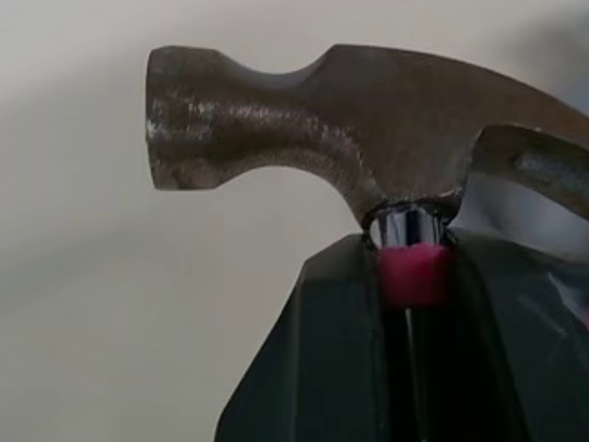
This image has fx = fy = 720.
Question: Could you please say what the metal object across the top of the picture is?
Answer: It is the head of a claw hammer.

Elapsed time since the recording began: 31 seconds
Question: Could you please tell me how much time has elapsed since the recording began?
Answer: 31 seconds

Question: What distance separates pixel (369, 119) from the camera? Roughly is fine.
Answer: approx. 10 centimeters

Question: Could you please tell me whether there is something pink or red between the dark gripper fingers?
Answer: Yes, there is a pinkish-red band between the dark fingers.

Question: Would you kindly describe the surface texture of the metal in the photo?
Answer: Worn, scuffed and brownish

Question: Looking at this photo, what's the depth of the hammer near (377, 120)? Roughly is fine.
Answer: approx. 10 centimeters

